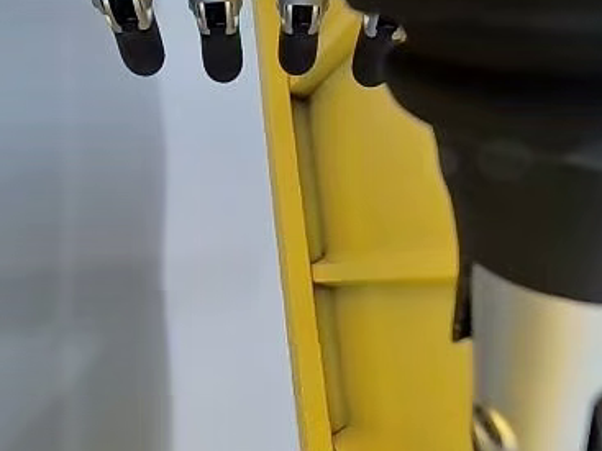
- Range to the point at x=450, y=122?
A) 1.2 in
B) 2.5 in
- B
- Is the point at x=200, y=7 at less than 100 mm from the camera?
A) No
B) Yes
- A
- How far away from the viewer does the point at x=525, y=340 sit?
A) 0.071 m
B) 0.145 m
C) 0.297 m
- A
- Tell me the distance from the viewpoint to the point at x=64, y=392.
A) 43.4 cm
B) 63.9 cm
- B
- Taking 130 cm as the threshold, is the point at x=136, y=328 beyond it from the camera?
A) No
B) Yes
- A
